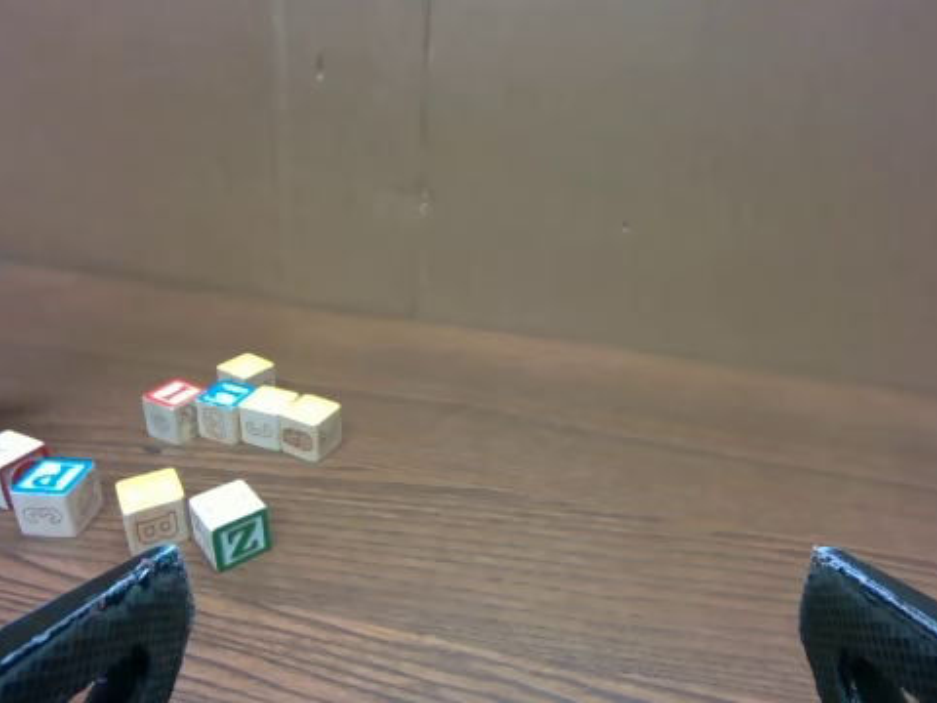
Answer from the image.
The Euclidean distance from the gripper fingertips to the O-faced cube at column 57, row 495 is 33.0 centimeters.
The side of the gripper that the white-and-red printed wooden cube at column 170, row 411 is on is the left.
Depth-wise, along the approach, the white-and-red printed wooden cube at column 170, row 411 lies in front of the fingers by 28.7 centimeters.
